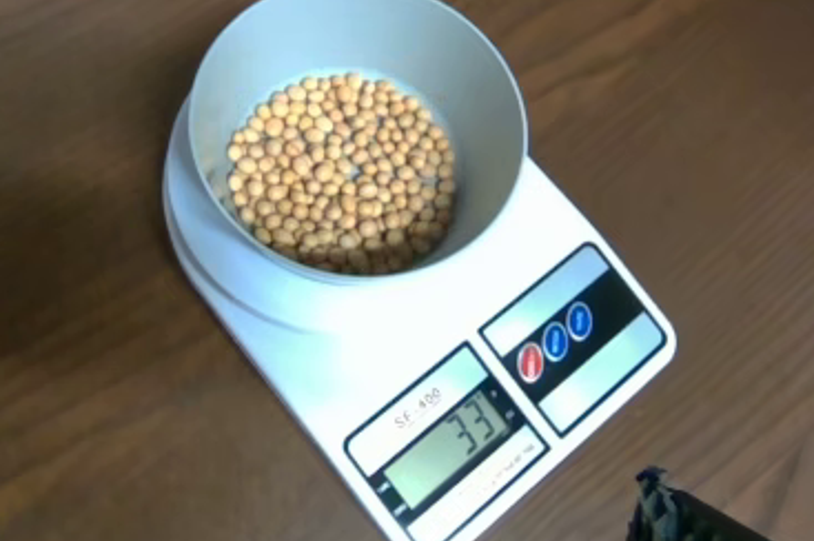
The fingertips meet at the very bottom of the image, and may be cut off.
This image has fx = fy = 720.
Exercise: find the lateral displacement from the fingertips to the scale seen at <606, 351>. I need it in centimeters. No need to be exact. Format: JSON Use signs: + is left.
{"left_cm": -12}
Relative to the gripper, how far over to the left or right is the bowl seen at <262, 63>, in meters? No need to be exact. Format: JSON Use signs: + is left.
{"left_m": 0.02}
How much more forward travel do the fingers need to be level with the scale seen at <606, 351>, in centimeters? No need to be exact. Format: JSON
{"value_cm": 19}
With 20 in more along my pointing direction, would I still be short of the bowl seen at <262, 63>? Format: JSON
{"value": false}
